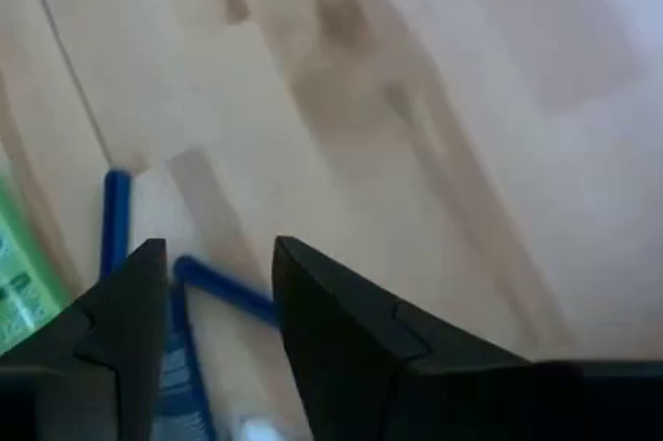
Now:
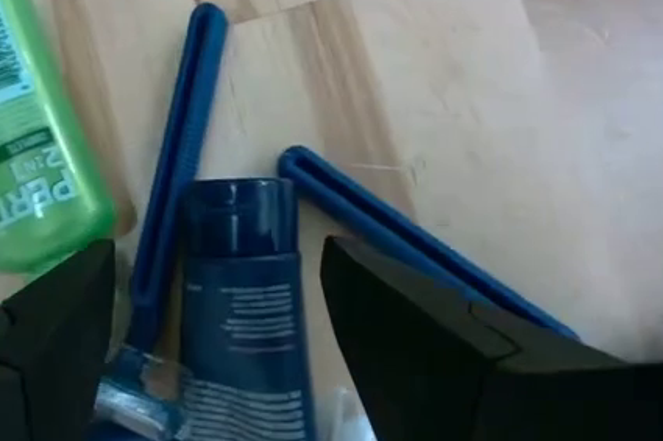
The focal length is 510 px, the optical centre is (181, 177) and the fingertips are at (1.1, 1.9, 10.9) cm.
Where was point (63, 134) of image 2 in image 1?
[35, 272]
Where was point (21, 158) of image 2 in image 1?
[11, 296]
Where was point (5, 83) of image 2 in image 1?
out of view
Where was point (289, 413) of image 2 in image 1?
[196, 426]
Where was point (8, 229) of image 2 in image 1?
[11, 342]
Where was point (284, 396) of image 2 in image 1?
[191, 416]
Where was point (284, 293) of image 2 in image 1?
[182, 354]
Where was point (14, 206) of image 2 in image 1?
[12, 327]
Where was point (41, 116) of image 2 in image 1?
[20, 266]
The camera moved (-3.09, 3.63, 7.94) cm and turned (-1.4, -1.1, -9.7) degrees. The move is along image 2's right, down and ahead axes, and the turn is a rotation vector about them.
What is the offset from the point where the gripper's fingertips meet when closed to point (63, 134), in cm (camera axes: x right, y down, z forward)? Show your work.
Same point in image 1: (35, 272)
Lens distortion: small
Without the rotation = (35, 272) rotated by (1.4, 1.1, 9.7) degrees = (33, 234)
Disparity in y = 234 - 134 = 100 px
Pixels from centre = 234 - 177 = 57 px
Depth = (focal length * move down - pixels from centre * move ahead) / disparity = (510 * 3.63 - 57 * 7.94) / 100 = (1851.3 - 452.58) / 100 = 1398.72 / 100 = 14.0 cm
Right of the camera = (x - centre x) * depth / focal length = (63 - 181) * 14.0 / 510 = -3.2 cm
Down from the camera = (y - centre y) * depth / focal length = (134 - 177) * 14.0 / 510 = -1.2 cm
Offset = (right, down, depth) - fingertips = (-3.2, -1.2, 14.0) - (1.1, 1.9, 10.9) = (-4.3, -3.1, 3.1) cm
Would the fingertips close on that exact spot? no
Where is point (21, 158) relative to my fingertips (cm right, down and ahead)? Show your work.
Same point in image 1: (11, 296)
Lens distortion: small
Without the rotation = (11, 296) rotated by (1.4, 1.1, 9.7) degrees = (6, 253)
Disparity in y = 253 - 158 = 95 px
Pixels from centre = 253 - 177 = 76 px
Depth = (focal length * move down - pixels from centre * move ahead) / disparity = (510 * 3.63 - 76 * 7.94) / 95 = (1851.3 - 603.44) / 95 = 1247.86 / 95 = 13.1 cm
Right of the camera = (x - centre x) * depth / focal length = (21 - 181) * 13.1 / 510 = -4.1 cm
Down from the camera = (y - centre y) * depth / focal length = (158 - 177) * 13.1 / 510 = -0.5 cm
Offset = (right, down, depth) - fingertips = (-4.1, -0.5, 13.1) - (1.1, 1.9, 10.9) = (-5.2, -2.4, 2.2) cm
Would the fingertips close on that exact spot? no
